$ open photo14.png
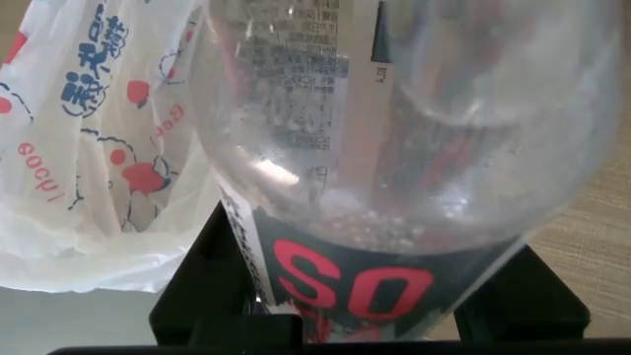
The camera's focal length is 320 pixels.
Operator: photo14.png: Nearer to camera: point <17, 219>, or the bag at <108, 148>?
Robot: point <17, 219>
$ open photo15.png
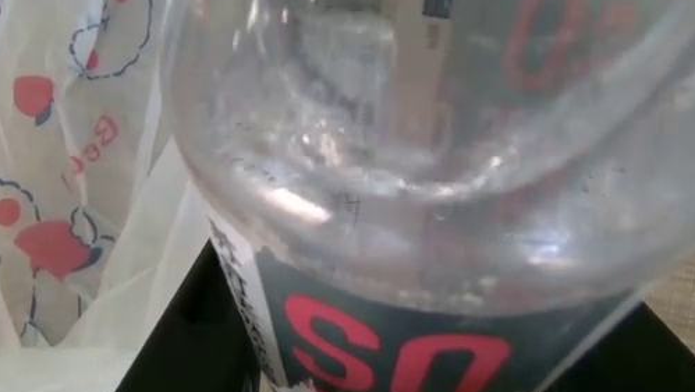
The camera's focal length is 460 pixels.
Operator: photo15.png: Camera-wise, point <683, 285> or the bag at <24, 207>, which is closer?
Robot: point <683, 285>
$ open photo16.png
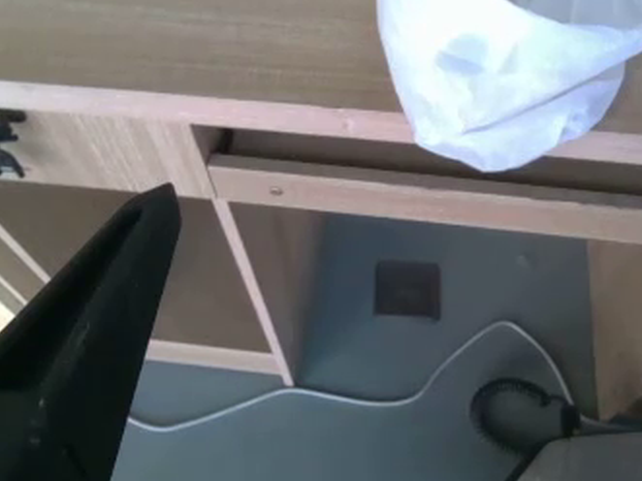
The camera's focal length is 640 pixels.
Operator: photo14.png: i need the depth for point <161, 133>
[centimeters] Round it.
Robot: 36 cm
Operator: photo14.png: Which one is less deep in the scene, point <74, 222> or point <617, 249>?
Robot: point <617, 249>
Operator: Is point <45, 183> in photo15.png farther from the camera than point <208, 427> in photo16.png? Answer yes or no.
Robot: no
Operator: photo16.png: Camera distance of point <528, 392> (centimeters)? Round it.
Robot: 102 cm
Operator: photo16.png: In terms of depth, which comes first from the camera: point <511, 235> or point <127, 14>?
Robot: point <127, 14>
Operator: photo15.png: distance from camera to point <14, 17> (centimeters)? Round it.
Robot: 26 cm
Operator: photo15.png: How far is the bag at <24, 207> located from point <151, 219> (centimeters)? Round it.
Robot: 9 cm
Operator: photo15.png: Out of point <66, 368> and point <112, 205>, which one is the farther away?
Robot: point <112, 205>
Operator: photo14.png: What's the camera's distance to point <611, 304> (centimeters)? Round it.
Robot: 26 cm
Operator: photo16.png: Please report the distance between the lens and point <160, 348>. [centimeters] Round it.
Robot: 102 cm
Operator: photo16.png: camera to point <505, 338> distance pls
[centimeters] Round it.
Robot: 108 cm
